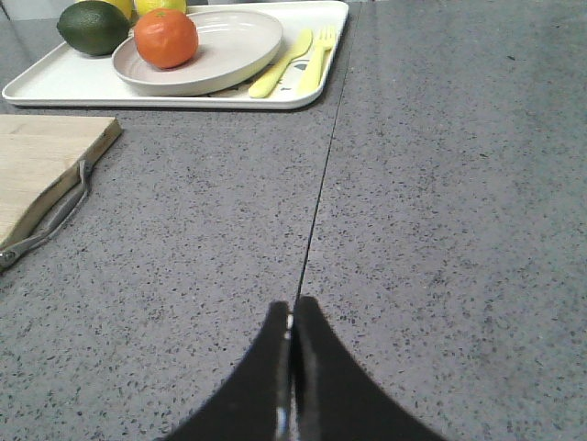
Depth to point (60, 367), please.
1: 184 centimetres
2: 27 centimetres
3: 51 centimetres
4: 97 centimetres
2
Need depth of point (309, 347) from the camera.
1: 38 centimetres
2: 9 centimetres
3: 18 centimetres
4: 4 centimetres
2
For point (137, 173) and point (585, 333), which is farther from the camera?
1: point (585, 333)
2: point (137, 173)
2
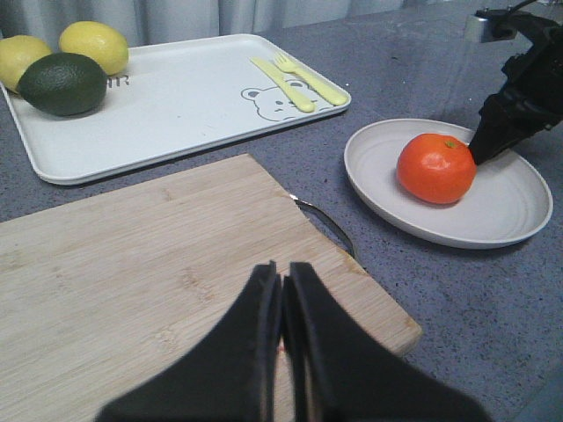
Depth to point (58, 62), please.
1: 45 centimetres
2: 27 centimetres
1
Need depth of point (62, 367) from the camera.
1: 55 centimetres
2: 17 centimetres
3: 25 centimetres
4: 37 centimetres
3
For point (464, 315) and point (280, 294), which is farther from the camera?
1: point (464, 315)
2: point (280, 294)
1
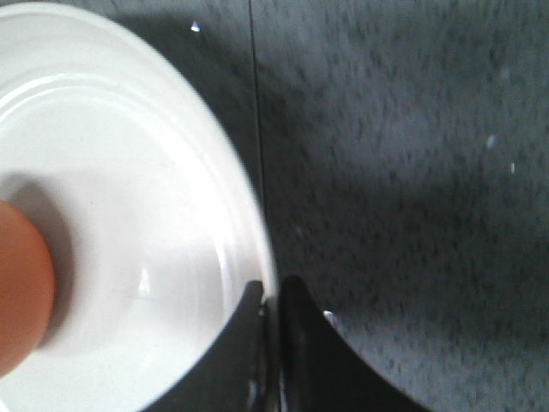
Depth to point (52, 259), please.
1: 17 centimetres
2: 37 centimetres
1
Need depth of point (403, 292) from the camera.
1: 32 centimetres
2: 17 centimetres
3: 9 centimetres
2
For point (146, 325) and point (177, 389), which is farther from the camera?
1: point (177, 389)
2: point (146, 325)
2
